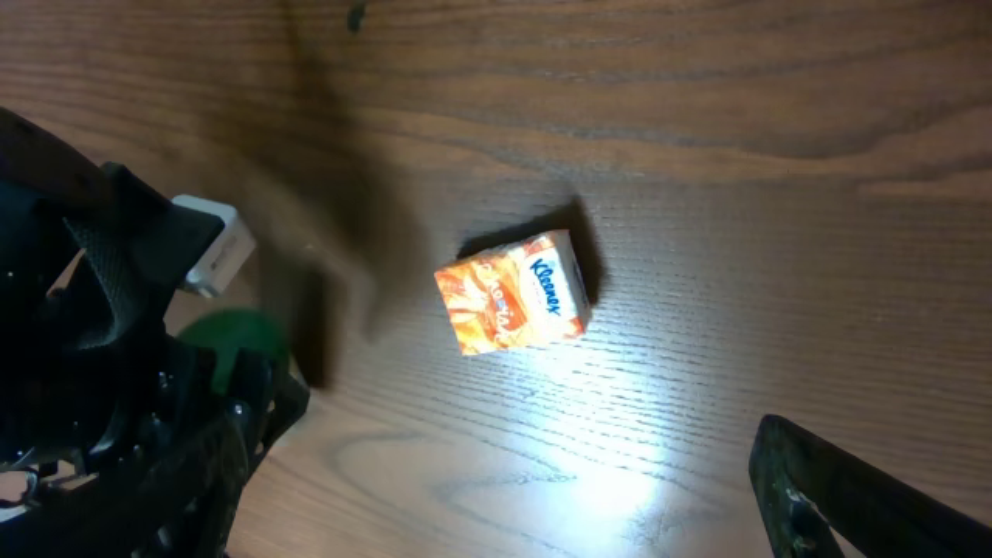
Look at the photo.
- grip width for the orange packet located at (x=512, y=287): 5.1 centimetres
